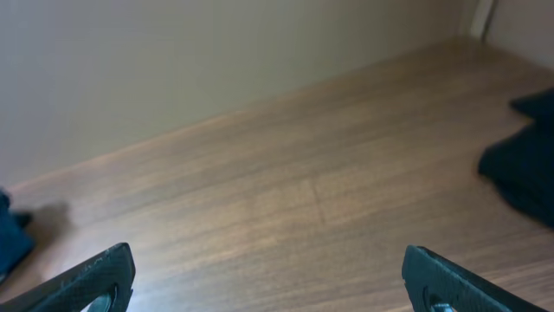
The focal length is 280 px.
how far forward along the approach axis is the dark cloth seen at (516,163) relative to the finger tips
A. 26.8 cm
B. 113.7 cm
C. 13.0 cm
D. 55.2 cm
A

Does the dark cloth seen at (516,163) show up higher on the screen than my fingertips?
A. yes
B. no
A

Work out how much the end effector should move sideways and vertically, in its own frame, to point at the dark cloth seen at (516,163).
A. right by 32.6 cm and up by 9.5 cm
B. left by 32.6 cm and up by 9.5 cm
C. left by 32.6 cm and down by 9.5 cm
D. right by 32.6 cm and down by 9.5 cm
D

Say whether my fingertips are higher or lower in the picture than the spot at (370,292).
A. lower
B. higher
B

